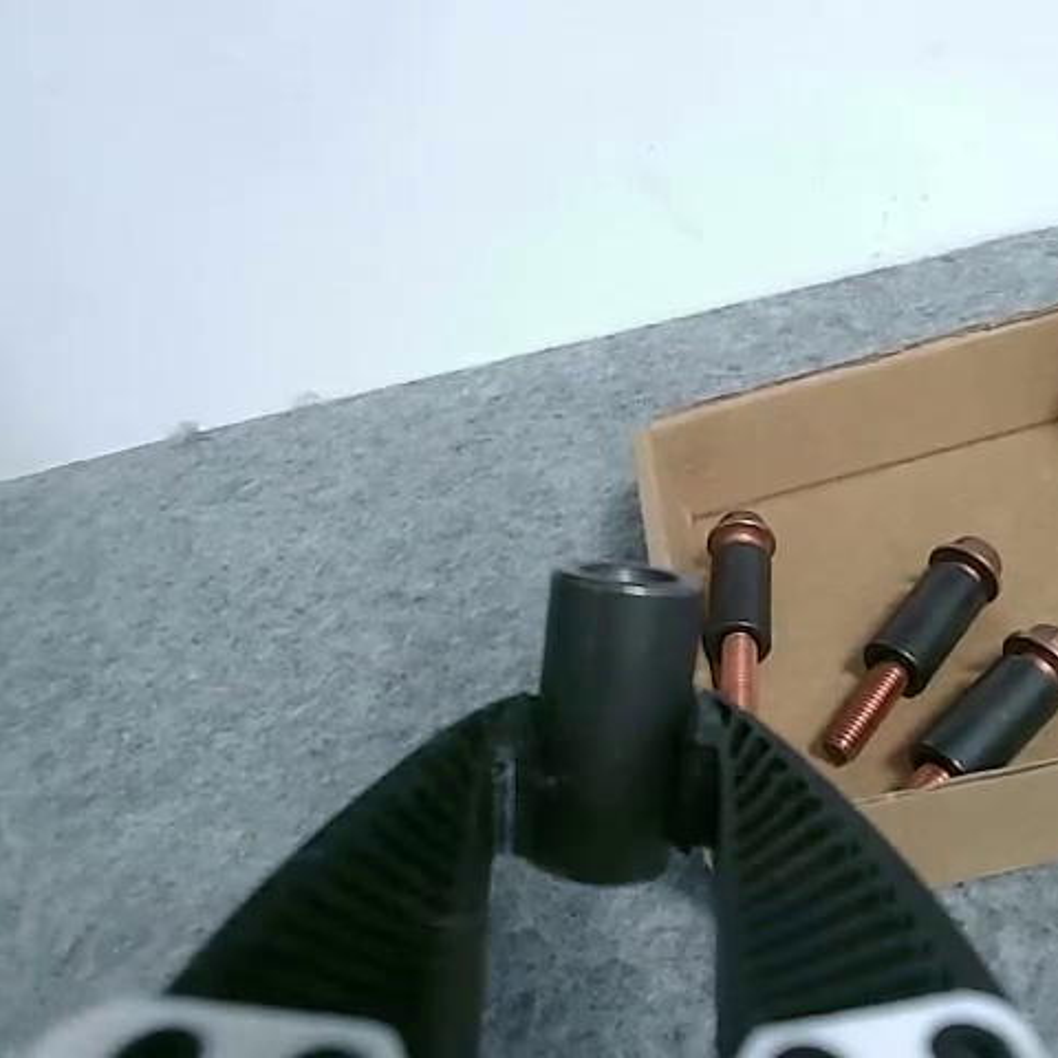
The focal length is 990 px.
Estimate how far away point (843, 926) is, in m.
0.09
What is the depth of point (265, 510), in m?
0.41
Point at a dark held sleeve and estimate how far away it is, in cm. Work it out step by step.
Location: (613, 715)
Edges: (534, 712), (689, 734)
Apparent size = √((689 − 534)² + (734 − 712)²) = 157 px
True size ≈ 2.0 cm
Depth = focal length × true size / apparent size = 990 × 2.0 / 157 = 12.6 cm
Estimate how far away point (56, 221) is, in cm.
41.7
